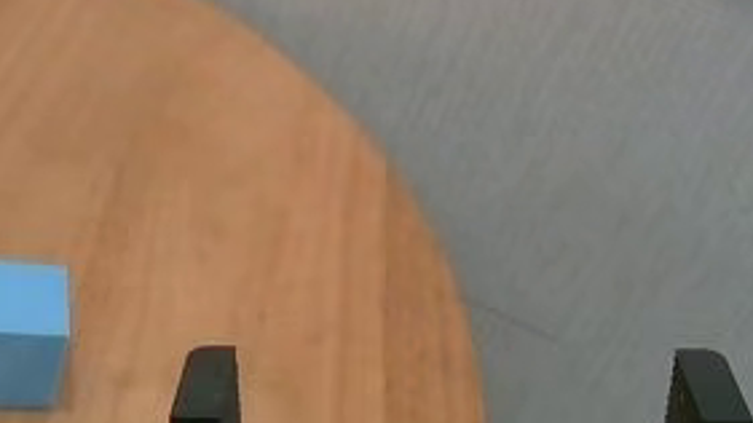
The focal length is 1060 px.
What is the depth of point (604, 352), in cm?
61.3
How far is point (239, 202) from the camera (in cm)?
43.0
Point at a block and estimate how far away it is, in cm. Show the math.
Position in the image: (14, 319)
Edges: (3, 408), (18, 264)
Apparent span = √((18 − 3)² + (408 − 264)²) = 145 px
Actual span ≈ 4.1 cm
Distance from the camera = focal length × actual span / apparent span = 1060 × 4.1 / 145 = 30.0 cm
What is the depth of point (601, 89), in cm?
55.1
